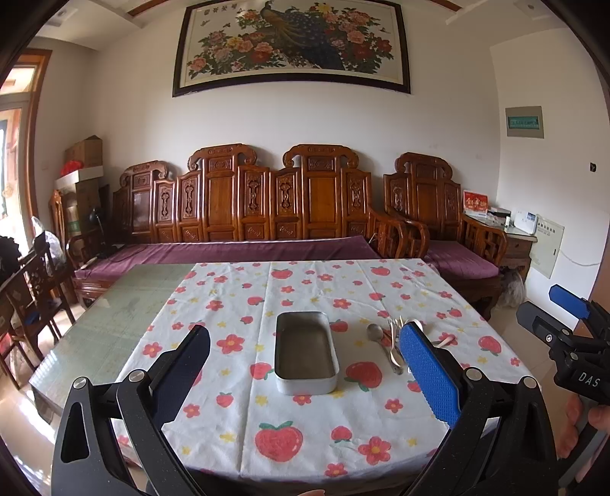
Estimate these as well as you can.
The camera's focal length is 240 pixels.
What distance is the point at [372, 416] from the camera at in feet?
1.1
What distance is the point at [283, 224] from the camera at in feet?
5.2
What distance is the point at [254, 88] from the camera at in feet?
4.3
What distance is the point at [210, 160] from the camera at in feet?
4.8
What distance is the point at [387, 372] from the camera at in feet?
1.5
What distance is the point at [358, 404] from the camera at in feet?
1.2
